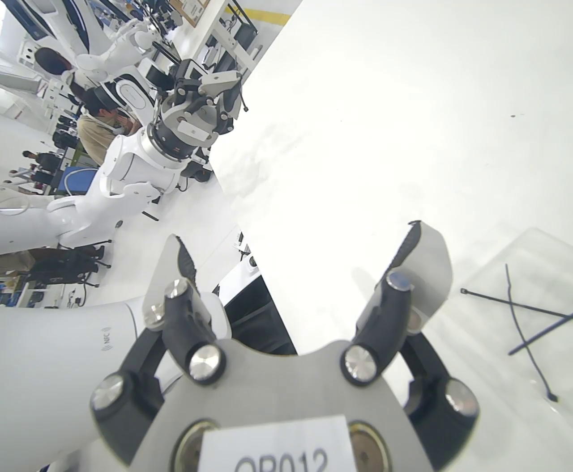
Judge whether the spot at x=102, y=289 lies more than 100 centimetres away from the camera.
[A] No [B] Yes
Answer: B
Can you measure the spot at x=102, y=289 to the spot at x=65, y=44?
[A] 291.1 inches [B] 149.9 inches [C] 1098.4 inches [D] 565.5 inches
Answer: B
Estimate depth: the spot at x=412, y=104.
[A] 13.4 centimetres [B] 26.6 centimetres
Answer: B
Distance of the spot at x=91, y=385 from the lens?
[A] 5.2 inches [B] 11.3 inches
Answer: B
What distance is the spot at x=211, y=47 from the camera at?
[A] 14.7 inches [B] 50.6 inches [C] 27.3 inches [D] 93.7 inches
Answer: D
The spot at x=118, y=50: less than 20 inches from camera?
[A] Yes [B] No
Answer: B
